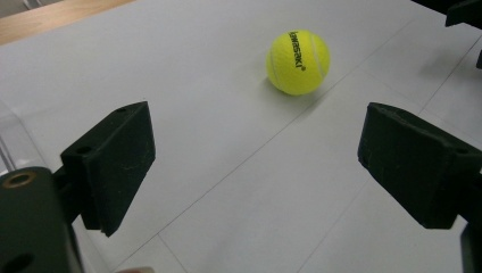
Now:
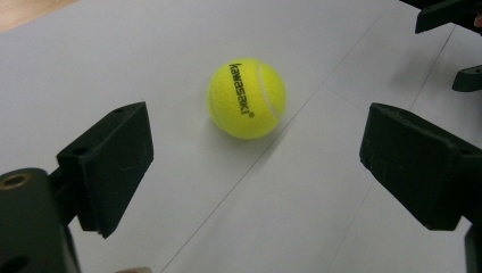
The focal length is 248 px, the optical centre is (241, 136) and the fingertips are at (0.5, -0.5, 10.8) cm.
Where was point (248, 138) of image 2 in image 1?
[296, 94]
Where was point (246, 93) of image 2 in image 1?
[301, 51]
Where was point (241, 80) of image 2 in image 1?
[298, 41]
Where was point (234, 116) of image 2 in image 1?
[290, 69]
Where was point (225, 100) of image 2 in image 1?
[284, 56]
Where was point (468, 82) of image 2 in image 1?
out of view
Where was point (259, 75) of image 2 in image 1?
[312, 39]
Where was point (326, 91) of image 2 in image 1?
[361, 72]
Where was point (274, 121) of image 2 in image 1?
[320, 78]
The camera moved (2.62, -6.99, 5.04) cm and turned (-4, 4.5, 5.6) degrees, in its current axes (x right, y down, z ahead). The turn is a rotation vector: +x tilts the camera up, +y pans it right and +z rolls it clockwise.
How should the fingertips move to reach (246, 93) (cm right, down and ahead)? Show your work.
Match in image 1: (301, 51)
Lens distortion: small
Corrected for the turn = (301, 51) rotated by (4, -4.5, -5.6) degrees = (273, 28)
Parallax in y = 28 - 93 = -65 px
Pixels from centre = 28 - 136 = -108 px
Depth = (focal length * move down - pixels from centre * move ahead) / parallax = (248 * (-6.99) - (-108) * 5.04) / (-65) = (-1733.52 - (-544.32)) / (-65) = -1189.2 / (-65) = 18.3 cm
Right of the camera = (x - centre x) * depth / focal length = (246 - 241) * 18.3 / 248 = 0.4 cm
Down from the camera = (y - centre y) * depth / focal length = (93 - 136) * 18.3 / 248 = -3.2 cm
Offset = (right, down, depth) - fingertips = (0.4, -3.2, 18.3) - (0.5, -0.5, 10.8) = (-0.1, -2.7, 7.5) cm
Is that point where the fingertips would close? no
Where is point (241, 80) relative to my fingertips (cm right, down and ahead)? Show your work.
Match in image 1: (298, 41)
Lens distortion: small
Corrected for the turn = (298, 41) rotated by (4, -4.5, -5.6) degrees = (269, 18)
Parallax in y = 18 - 80 = -62 px
Pixels from centre = 18 - 136 = -118 px
Depth = (focal length * move down - pixels from centre * move ahead) / parallax = (248 * (-6.99) - (-118) * 5.04) / (-62) = (-1733.52 - (-594.72)) / (-62) = -1138.8 / (-62) = 18.4 cm
Right of the camera = (x - centre x) * depth / focal length = (241 - 241) * 18.4 / 248 = 0.0 cm
Down from the camera = (y - centre y) * depth / focal length = (80 - 136) * 18.4 / 248 = -4.2 cm
Offset = (right, down, depth) - fingertips = (0.0, -4.2, 18.4) - (0.5, -0.5, 10.8) = (-0.5, -3.7, 7.6) cm
Is that point where the fingertips would close? no
